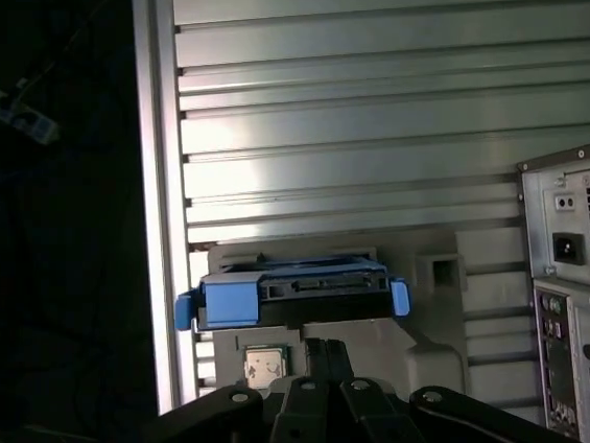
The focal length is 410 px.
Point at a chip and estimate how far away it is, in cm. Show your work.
Position in the image: (266, 366)
Edge pixels: (244, 366), (289, 366)
Span in pixels = 289 - 244 = 45 px
Real span ≈ 3.7 cm
Depth = focal length · real span / span in pixels = 410 · 3.7 / 45 = 33.7 cm
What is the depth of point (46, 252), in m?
1.181
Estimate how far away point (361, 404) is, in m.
0.101
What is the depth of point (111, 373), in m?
1.176
